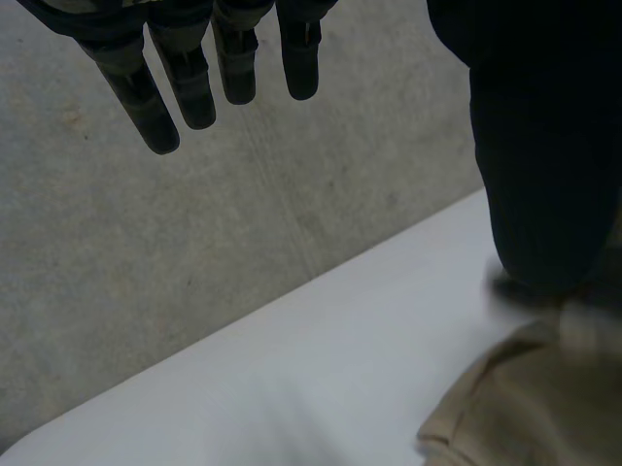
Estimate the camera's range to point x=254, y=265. 68.9 cm or so.
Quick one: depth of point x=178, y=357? Around 64.1 cm.
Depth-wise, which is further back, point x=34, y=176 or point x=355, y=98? The farther one is point x=355, y=98.
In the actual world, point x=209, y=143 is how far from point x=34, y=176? Roughly 25.8 cm.
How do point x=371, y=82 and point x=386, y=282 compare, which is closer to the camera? Point x=386, y=282, I think.
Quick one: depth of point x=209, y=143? I'd estimate 63.7 cm.
